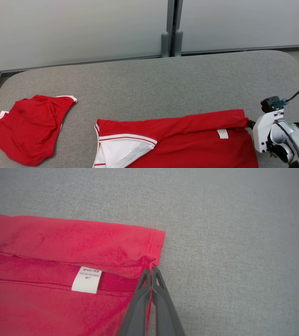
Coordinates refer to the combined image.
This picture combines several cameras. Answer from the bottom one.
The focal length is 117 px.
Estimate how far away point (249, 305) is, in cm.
14.0
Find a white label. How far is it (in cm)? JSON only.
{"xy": [86, 280], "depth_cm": 11.9}
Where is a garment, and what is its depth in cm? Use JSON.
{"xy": [70, 244], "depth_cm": 12.4}
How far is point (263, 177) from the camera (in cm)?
20.3
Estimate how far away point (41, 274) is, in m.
0.122
